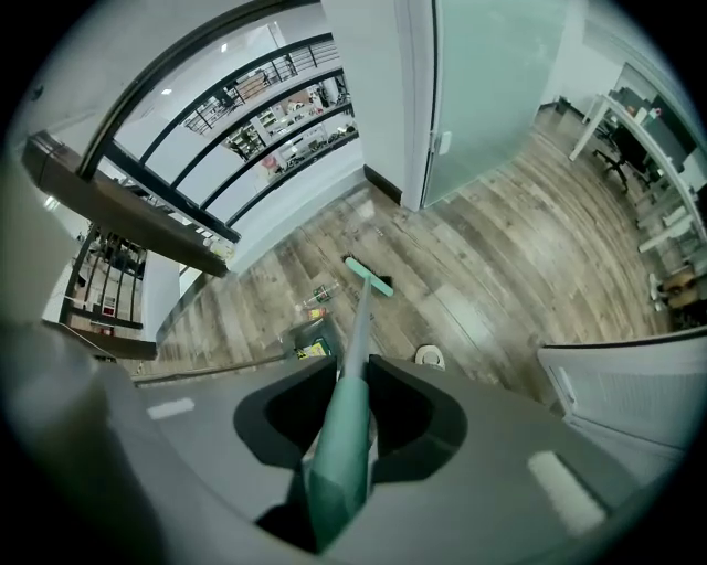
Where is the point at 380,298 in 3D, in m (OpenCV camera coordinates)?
(0.118, 0.100, 0.735)

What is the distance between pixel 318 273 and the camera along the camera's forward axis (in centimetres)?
84.2

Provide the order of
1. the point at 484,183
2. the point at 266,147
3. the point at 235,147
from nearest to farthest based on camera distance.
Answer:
the point at 235,147 < the point at 266,147 < the point at 484,183

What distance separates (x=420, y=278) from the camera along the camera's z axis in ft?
2.369

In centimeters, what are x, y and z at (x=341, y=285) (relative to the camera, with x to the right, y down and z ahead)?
(-5.8, 4.3, 79.4)

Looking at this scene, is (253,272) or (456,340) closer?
(456,340)

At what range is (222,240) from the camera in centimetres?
84.5

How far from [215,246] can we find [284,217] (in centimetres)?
43.8

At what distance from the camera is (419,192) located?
712 millimetres

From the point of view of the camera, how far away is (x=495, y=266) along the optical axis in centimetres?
65.5

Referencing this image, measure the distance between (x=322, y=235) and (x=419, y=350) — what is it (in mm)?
750

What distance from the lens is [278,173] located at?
2.550ft

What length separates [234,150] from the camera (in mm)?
549

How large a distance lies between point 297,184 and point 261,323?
860 mm

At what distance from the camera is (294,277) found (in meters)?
0.867

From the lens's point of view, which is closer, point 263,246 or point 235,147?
point 235,147

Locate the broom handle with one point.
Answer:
[337, 440]

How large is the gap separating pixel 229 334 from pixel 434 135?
1.412 metres
